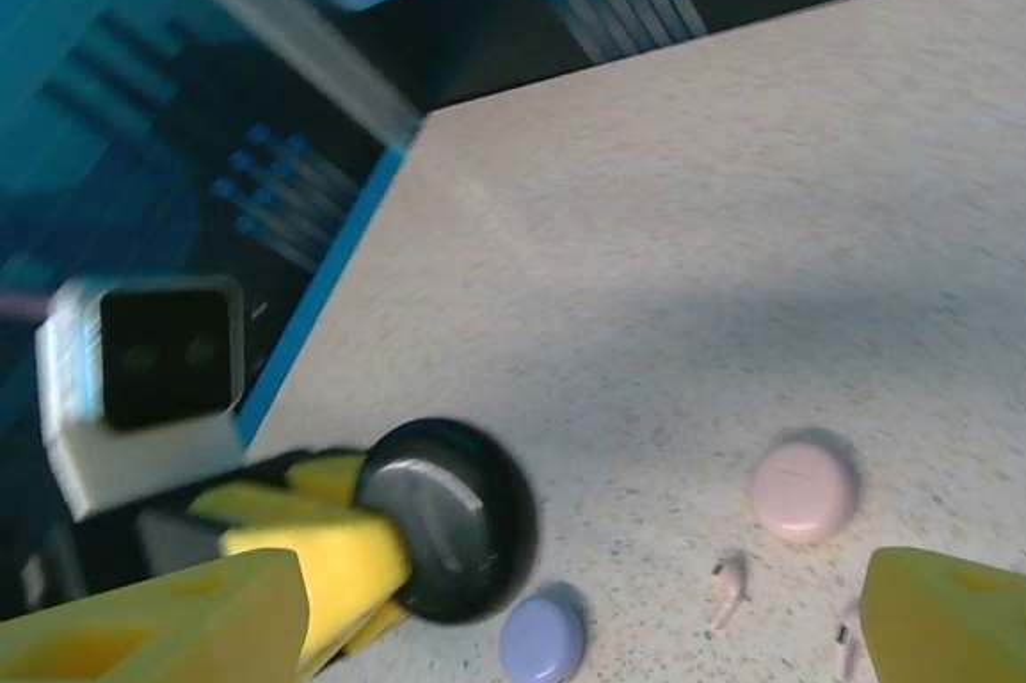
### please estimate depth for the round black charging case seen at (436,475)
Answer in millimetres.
155

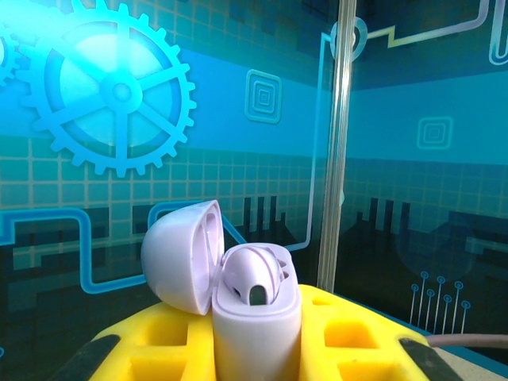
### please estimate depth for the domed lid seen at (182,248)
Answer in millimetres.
65

